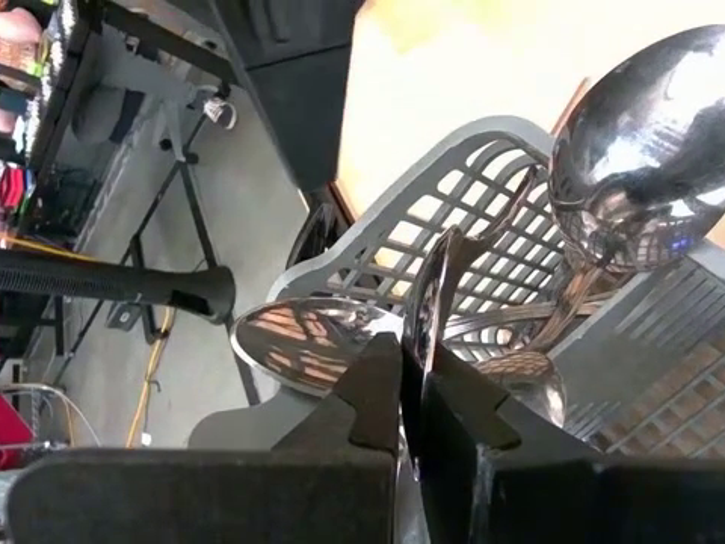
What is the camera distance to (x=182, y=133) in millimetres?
2508

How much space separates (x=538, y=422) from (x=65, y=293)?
1.92 meters

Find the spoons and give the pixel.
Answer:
(660, 127)

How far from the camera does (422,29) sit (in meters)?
0.35

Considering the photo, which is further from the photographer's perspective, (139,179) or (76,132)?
(139,179)

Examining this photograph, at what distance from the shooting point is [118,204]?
3.11 metres

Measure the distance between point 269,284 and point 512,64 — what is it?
163.2 centimetres

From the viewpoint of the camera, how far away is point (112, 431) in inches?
106.76

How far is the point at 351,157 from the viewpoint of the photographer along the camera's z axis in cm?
38.2

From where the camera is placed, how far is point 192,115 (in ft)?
8.17

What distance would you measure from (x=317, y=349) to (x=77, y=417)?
11.982 ft

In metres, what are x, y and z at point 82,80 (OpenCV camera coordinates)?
(-0.864, -0.589, 1.474)

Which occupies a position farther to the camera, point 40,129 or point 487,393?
point 40,129

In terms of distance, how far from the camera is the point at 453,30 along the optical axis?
0.33m

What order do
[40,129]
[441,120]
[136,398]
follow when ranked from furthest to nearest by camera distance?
[136,398] > [40,129] > [441,120]

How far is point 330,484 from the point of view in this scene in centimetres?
3.4

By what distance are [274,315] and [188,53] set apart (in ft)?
6.55

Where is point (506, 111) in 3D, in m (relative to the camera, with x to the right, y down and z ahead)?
(0.084, -0.094, 0.290)
